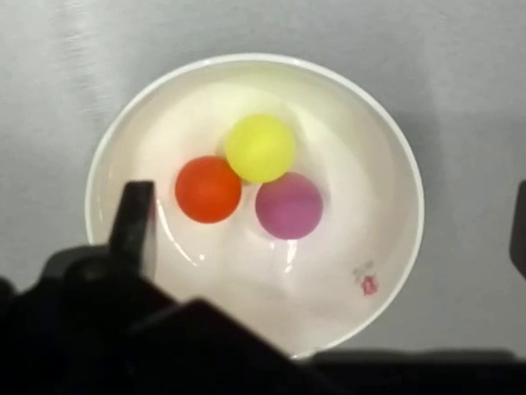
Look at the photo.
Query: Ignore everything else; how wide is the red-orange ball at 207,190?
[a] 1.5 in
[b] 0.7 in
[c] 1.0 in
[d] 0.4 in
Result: [a] 1.5 in
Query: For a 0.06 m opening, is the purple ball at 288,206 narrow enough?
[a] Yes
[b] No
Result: [a] Yes
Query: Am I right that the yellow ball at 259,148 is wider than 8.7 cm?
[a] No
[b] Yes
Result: [a] No
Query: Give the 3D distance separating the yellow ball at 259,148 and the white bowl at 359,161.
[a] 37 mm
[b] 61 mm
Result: [b] 61 mm
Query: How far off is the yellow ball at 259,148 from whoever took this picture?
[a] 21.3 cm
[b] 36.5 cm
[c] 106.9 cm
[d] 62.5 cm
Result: [b] 36.5 cm
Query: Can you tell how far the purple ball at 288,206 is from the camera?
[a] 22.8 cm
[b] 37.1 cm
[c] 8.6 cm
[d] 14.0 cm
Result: [b] 37.1 cm
